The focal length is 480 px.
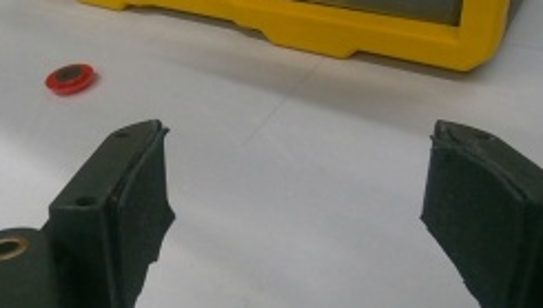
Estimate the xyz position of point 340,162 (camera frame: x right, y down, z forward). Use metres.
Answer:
(0.031, 0.004, 0.216)

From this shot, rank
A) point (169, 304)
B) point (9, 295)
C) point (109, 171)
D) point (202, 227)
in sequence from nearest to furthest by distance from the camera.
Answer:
1. point (9, 295)
2. point (109, 171)
3. point (169, 304)
4. point (202, 227)

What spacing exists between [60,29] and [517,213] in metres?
0.354

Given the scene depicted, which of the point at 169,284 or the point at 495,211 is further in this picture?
the point at 169,284

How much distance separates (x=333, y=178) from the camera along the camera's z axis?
0.210 m

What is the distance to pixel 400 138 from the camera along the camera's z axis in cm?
22.5

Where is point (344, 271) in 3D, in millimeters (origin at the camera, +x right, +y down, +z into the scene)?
(26, 42, 175)

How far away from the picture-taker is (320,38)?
0.907 feet

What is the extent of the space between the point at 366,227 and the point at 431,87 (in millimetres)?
100

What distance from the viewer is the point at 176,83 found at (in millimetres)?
280

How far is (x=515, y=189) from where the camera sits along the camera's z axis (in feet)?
0.258

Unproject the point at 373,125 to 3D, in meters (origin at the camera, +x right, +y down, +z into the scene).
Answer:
(0.049, -0.014, 0.233)

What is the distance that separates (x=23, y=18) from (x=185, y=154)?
0.789 feet

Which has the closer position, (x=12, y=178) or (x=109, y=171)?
(x=109, y=171)

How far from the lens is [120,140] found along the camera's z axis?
9.3cm

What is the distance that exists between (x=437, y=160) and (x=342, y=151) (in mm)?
121

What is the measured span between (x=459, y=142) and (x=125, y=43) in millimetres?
278

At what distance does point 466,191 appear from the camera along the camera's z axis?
91 millimetres

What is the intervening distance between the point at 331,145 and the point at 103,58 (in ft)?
0.570

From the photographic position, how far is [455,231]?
0.314 ft

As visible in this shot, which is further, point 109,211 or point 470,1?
point 470,1

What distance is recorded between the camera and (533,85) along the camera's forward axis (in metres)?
0.242

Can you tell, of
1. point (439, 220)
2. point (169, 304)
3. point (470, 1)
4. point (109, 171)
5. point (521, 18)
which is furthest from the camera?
point (521, 18)
